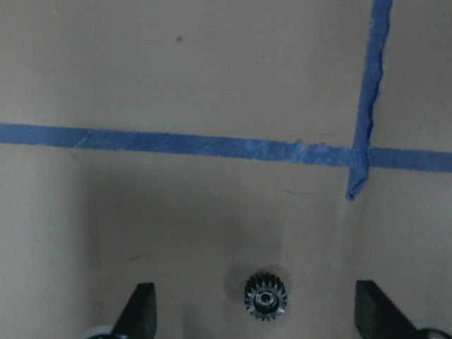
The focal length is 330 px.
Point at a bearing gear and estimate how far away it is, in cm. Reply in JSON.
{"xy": [265, 296], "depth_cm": 17.1}
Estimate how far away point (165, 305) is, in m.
0.180
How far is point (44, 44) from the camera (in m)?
0.157
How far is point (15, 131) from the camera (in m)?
0.165
